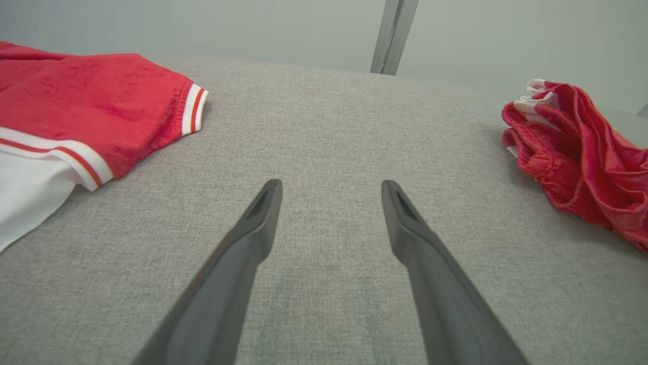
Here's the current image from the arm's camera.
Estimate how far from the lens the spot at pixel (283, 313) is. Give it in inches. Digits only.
5.1

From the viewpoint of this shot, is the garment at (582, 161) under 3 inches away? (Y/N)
N.

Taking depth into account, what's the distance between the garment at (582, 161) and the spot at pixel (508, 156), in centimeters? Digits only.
7.2

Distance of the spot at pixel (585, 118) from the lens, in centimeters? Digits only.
18.4

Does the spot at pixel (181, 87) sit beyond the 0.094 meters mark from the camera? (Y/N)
Y.

